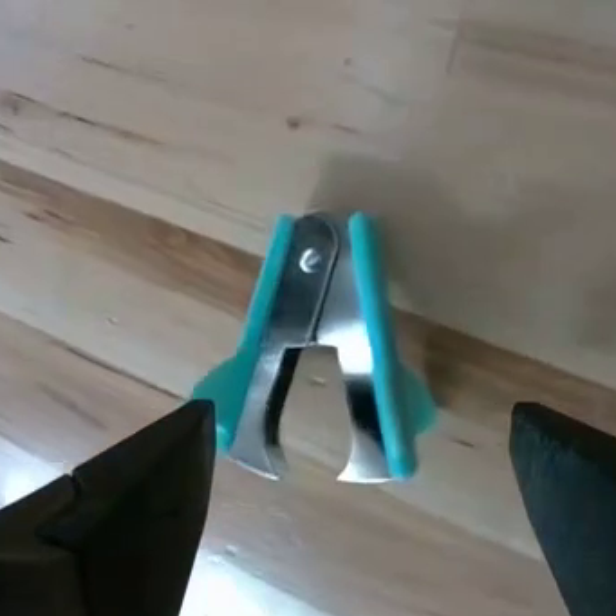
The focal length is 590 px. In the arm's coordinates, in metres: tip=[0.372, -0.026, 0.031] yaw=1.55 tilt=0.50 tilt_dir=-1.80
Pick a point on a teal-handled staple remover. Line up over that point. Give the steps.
Teal-handled staple remover: pixel (320, 308)
Spot straight below the gripper: (395, 419)
Error right in the image ≈ -0.018 m
Error up in the image ≈ 0.020 m
Image right, in the arm's axes = (cos(yaw), sin(yaw)) = (cos(1.55), sin(1.55)) = (0.021, 1.000)
Image up, in the arm's axes = (-sin(yaw), cos(yaw)) = (-1.000, 0.021)
Move = error right × image right + error up × image up = -0.018 × (0.021, 1.000) + 0.020 × (-1.000, 0.021) = (-0.020, -0.018) m
Goal = tip + move = (0.372, -0.026) + (-0.020, -0.018) = (0.352, -0.044) m
Length of the move = √((-0.020)² + (-0.018)²) = 0.027 m
Lined up before moving (within 0.02 m)? 0.027 ≥ 0.02, so no
